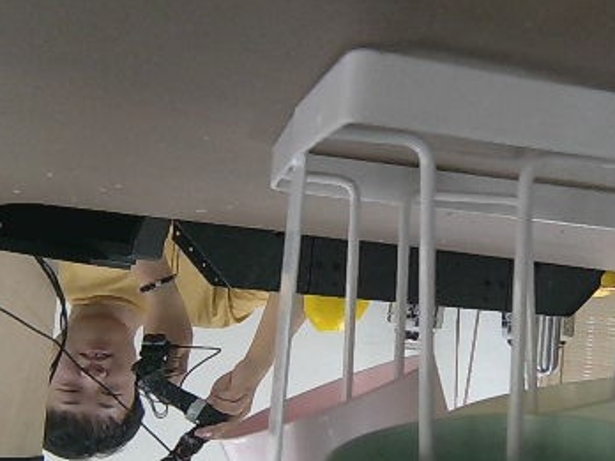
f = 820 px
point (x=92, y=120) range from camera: 27.1 cm
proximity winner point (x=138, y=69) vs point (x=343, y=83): point (x=343, y=83)
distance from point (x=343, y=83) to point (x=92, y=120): 12.8 cm
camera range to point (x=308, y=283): 65.8 cm
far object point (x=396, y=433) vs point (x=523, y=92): point (x=396, y=433)
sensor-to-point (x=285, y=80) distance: 19.5 cm
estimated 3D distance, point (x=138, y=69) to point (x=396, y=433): 10.7 cm
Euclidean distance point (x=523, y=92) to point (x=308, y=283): 49.9 cm
